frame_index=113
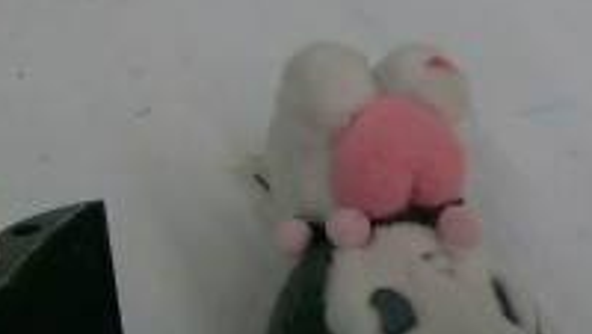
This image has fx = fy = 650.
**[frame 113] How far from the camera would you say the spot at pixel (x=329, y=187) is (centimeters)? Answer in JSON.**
{"value_cm": 13.8}

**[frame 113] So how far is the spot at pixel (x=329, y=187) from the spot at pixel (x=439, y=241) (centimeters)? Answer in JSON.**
{"value_cm": 2.6}

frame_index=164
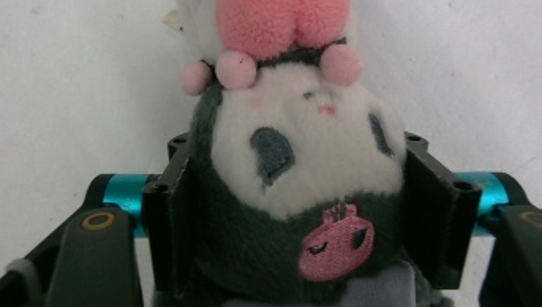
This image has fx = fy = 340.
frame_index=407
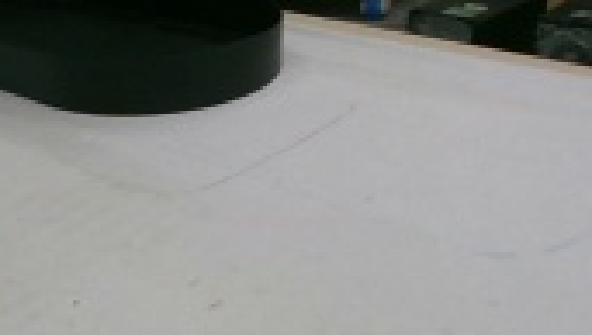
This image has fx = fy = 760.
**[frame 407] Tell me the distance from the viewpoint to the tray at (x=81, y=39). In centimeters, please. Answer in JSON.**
{"value_cm": 49.7}

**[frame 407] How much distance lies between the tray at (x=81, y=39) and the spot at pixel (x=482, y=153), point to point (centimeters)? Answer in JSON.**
{"value_cm": 28.9}

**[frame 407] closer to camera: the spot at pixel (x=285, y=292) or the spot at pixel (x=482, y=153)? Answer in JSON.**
{"value": "spot at pixel (x=285, y=292)"}

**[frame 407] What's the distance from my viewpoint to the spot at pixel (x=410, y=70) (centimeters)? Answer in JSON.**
{"value_cm": 43.7}

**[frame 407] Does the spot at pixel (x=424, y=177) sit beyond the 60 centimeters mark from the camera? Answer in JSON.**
{"value": false}

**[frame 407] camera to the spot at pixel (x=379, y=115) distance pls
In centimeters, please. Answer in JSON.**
{"value_cm": 37.6}

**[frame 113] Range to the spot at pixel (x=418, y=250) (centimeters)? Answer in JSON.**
{"value_cm": 13.1}

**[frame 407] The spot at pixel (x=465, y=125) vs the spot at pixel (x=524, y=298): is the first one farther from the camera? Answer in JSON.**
{"value": true}

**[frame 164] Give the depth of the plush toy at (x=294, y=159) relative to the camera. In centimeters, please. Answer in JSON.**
{"value_cm": 6.1}

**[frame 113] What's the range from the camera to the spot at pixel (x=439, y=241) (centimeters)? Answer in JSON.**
{"value_cm": 13.3}

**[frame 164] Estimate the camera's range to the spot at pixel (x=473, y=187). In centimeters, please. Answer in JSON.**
{"value_cm": 6.8}

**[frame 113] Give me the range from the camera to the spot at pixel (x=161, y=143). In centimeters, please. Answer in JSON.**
{"value_cm": 20.2}

